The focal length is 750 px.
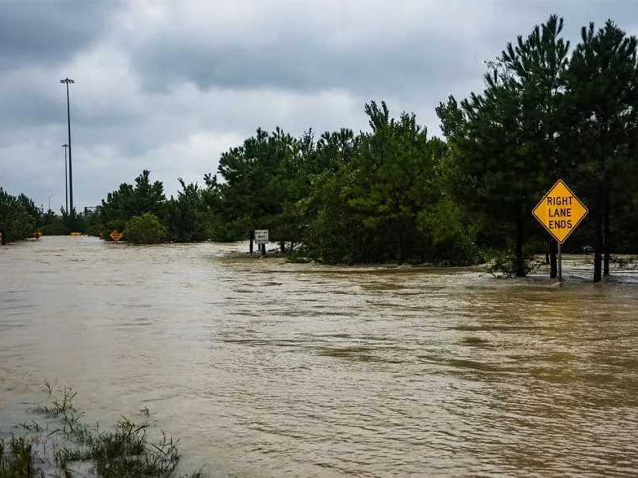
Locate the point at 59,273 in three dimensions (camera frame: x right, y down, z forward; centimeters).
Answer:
(-1156, 153, 3329)

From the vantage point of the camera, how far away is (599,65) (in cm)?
2419

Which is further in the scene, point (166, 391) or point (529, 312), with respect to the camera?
point (529, 312)

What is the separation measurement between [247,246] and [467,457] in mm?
72869

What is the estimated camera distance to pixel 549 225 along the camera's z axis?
23.6 meters

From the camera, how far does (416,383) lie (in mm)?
8795

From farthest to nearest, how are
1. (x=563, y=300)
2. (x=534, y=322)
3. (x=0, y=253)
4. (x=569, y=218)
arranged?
(x=0, y=253) → (x=569, y=218) → (x=563, y=300) → (x=534, y=322)

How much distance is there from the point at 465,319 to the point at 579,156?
12.1 metres

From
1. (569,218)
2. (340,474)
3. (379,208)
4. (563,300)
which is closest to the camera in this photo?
(340,474)

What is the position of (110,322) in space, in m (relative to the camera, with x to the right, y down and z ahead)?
(-4.35, 1.73, 15.57)

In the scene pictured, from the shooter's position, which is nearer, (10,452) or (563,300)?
(10,452)

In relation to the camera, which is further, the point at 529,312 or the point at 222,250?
the point at 222,250

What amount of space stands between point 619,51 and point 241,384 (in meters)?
20.0

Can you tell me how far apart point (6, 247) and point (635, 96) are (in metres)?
67.3

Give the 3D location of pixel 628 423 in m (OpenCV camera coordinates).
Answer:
(2.84, 1.70, 6.88)

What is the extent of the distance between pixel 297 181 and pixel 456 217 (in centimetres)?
1643

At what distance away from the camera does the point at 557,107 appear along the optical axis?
983 inches

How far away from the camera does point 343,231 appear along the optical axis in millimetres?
38913

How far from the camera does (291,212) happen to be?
46.9 metres

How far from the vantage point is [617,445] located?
20.4ft

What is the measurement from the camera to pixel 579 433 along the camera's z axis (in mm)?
6566

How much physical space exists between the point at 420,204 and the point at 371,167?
3.25 metres

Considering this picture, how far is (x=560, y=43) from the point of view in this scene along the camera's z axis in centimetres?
2631
